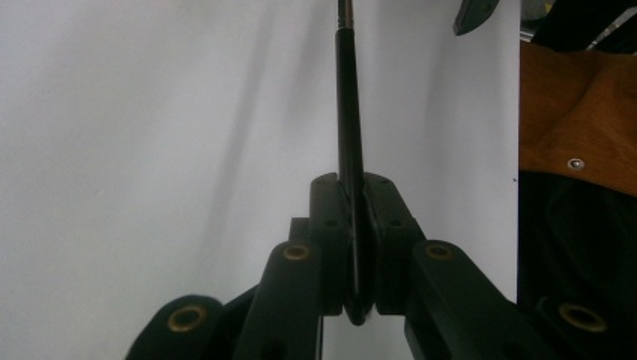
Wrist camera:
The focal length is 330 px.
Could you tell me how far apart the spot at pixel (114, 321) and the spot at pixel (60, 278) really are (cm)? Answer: 3.2 cm.
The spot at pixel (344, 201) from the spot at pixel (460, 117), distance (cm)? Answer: 14.3 cm.
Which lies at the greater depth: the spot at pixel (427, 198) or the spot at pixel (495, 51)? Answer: The spot at pixel (495, 51).
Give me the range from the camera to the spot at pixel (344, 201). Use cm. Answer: 9.8 cm.
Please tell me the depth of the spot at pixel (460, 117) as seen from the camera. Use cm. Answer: 20.7 cm.
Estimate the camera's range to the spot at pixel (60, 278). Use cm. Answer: 14.5 cm.
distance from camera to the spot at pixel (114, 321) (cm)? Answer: 14.2 cm.
